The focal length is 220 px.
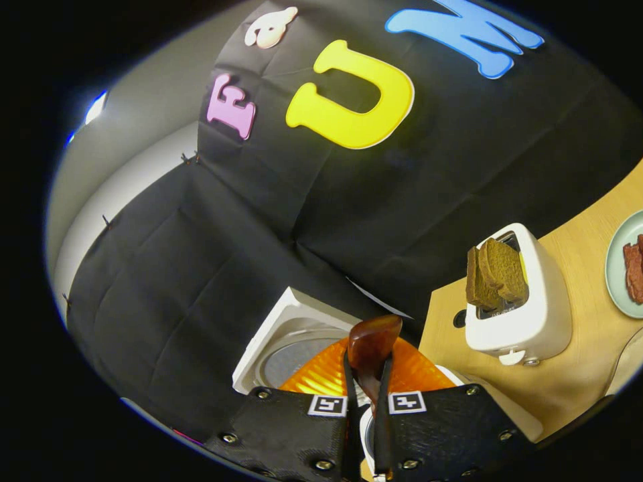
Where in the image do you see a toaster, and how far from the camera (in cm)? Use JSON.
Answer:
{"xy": [523, 300], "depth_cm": 15.2}

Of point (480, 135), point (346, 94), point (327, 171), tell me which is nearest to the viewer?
point (480, 135)

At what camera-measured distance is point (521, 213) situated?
323 millimetres

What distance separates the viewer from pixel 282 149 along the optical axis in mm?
594

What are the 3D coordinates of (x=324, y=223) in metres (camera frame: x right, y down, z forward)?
(0.009, -0.060, 0.675)

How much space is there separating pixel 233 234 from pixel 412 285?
70.3 centimetres

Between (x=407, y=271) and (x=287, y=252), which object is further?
(x=287, y=252)

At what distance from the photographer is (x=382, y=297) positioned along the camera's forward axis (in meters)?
0.730

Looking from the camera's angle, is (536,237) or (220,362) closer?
(536,237)

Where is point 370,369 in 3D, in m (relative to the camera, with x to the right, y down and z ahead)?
(0.022, 0.079, 0.095)

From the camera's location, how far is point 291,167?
2.013 ft

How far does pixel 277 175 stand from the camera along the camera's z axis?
0.650 m

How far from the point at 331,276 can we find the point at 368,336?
680 mm

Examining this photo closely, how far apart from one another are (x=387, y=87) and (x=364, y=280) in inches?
25.88

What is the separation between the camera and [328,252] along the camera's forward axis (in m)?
0.740

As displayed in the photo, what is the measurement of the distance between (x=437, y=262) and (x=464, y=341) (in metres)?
0.269

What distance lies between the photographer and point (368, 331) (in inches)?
3.66

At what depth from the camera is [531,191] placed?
10.95 inches
